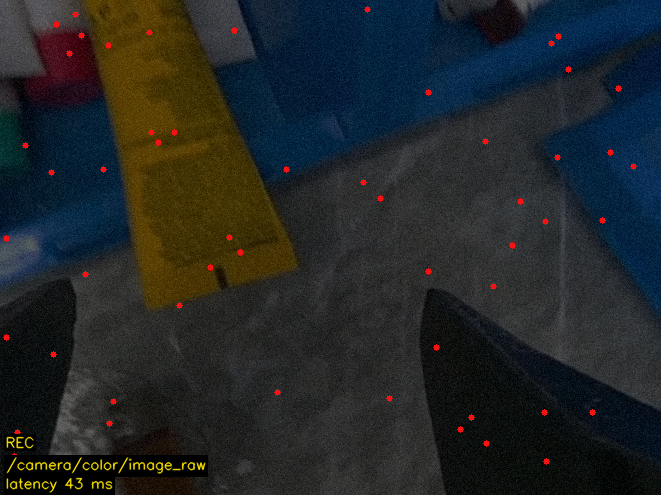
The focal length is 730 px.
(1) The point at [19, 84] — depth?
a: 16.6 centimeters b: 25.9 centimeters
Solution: b
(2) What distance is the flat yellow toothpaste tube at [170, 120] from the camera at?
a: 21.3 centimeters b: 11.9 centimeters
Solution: a
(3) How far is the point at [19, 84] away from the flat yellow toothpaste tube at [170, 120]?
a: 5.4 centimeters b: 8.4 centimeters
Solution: b
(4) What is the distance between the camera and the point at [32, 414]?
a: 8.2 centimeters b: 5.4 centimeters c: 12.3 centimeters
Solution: c
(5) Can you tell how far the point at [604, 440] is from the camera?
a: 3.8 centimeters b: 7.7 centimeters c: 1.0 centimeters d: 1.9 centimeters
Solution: b
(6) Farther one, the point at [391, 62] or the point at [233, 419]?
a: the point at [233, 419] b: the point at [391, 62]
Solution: a
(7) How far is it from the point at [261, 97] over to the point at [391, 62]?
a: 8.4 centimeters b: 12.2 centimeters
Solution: a
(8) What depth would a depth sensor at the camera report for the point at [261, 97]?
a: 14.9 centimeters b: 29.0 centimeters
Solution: b
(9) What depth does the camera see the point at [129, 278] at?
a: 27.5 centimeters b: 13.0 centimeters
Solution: a
